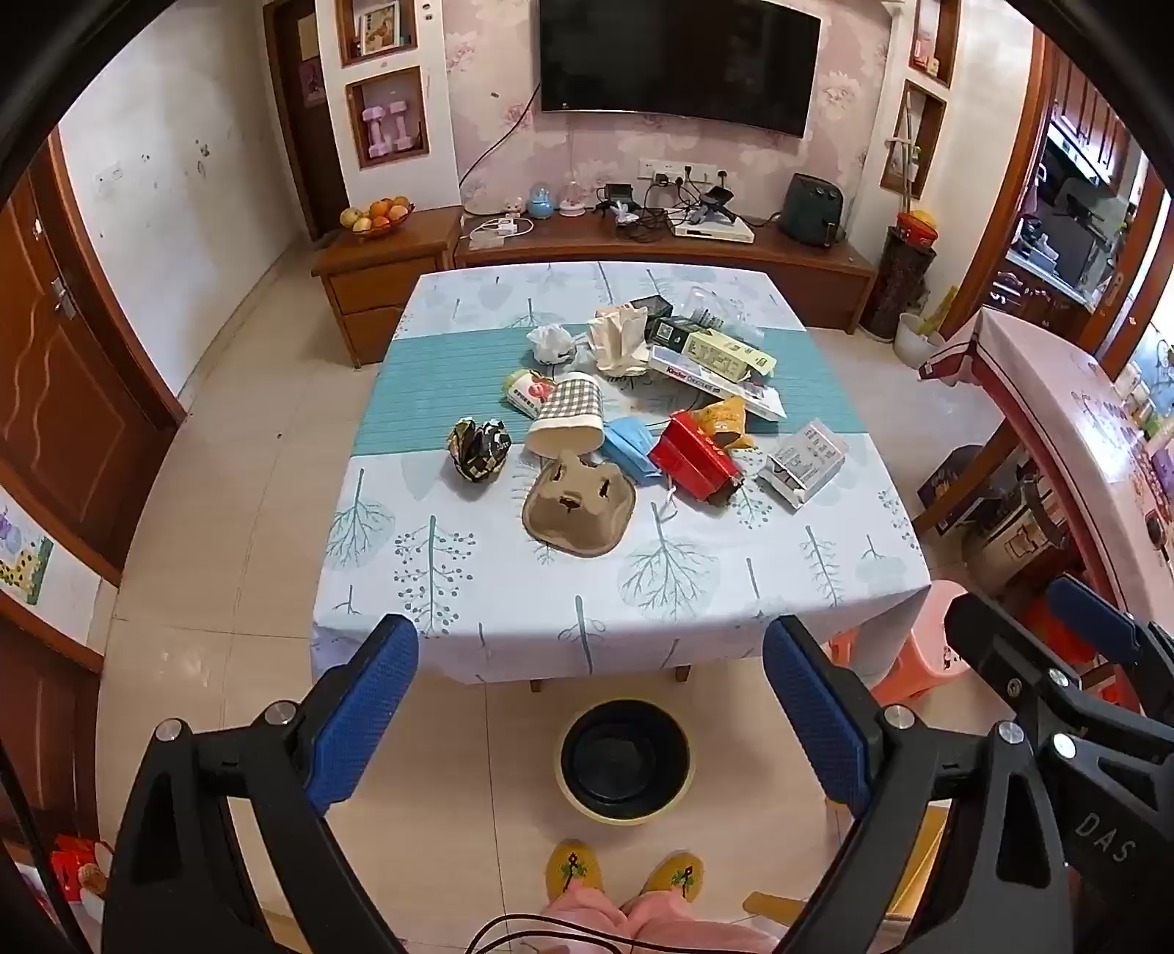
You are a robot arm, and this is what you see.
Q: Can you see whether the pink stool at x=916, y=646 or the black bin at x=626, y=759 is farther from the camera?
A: black bin
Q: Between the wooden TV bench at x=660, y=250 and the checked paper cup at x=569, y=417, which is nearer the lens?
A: checked paper cup
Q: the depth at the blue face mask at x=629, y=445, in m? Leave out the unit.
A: 0.469
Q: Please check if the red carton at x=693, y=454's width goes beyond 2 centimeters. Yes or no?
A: yes
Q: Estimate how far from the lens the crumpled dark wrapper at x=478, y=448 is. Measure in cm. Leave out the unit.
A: 44.2
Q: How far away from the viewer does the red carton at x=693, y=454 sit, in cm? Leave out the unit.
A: 44.0
